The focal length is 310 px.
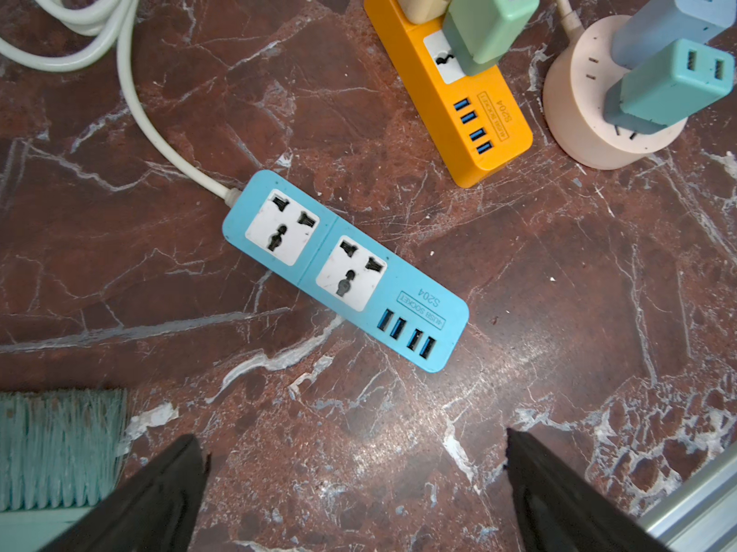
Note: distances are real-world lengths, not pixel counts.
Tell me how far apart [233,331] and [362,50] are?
0.709 ft

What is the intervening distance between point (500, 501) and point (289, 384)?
0.559 ft

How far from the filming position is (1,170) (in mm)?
186

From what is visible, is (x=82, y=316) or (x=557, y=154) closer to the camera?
(x=82, y=316)

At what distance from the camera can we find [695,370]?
0.862ft

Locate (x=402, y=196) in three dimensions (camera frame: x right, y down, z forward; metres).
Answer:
(0.025, -0.056, 0.231)

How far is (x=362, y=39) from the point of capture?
235 mm

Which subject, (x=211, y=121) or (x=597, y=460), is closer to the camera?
(x=211, y=121)

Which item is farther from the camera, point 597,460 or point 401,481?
point 597,460

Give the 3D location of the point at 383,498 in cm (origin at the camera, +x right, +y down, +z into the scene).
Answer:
(1.0, 14.3, 21.3)

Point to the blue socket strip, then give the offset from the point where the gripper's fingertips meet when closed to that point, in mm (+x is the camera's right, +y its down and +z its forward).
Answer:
(343, 268), offset (-11, -55, 94)

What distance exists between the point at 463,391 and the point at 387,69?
0.233 m

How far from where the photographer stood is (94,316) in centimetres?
19.0

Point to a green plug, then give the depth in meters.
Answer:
(483, 34), 0.185 meters

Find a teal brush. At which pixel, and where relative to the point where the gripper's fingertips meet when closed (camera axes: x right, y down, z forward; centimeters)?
[14, 449], offset (-20.1, 4.4, 7.4)

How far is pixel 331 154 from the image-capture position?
22.5 cm

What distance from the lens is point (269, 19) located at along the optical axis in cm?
22.4

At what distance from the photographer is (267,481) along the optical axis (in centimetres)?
20.1

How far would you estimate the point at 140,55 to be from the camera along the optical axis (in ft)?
0.678

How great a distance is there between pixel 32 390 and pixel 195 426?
0.100 meters
